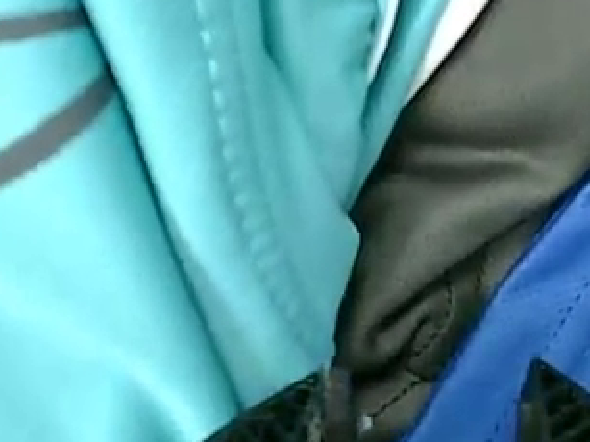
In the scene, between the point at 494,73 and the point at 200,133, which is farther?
the point at 494,73

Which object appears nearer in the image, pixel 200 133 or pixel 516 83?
pixel 200 133

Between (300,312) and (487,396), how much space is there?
3.4 cm

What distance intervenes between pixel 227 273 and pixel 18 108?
0.030 meters

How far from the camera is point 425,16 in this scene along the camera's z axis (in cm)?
12.3

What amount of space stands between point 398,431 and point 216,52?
0.080m

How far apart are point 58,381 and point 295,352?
0.100 ft

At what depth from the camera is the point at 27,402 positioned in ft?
0.360

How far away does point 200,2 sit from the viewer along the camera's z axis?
9.5 cm

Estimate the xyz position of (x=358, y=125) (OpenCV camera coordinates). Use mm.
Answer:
(9, -13, 123)

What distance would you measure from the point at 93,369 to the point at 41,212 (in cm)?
2.0

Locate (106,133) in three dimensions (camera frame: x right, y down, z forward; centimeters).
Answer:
(-2.1, -1.0, 10.1)

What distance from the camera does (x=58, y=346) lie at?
0.108m

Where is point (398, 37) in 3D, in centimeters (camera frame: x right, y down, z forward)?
(1.5, -2.6, 12.4)

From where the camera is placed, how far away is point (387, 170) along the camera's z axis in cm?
14.2

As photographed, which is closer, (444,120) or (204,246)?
(204,246)

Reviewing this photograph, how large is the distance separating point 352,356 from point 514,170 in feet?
0.133

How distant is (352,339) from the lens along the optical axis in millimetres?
144

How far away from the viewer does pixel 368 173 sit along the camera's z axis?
13.1cm

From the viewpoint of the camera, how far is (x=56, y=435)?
0.361 feet

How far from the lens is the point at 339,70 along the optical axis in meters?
0.116
